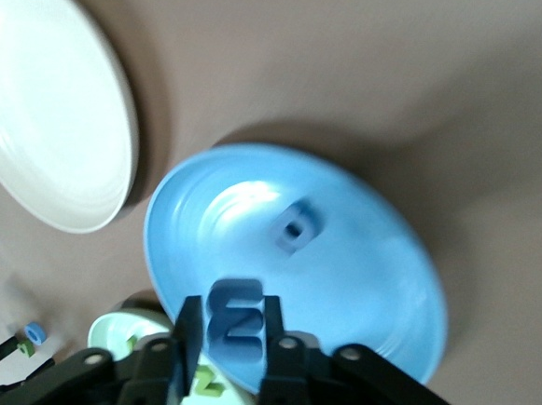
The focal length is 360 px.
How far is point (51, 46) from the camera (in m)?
0.261
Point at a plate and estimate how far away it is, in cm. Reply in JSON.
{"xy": [271, 216], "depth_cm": 22.3}
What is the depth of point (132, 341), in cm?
36.8
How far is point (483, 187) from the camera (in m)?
0.166
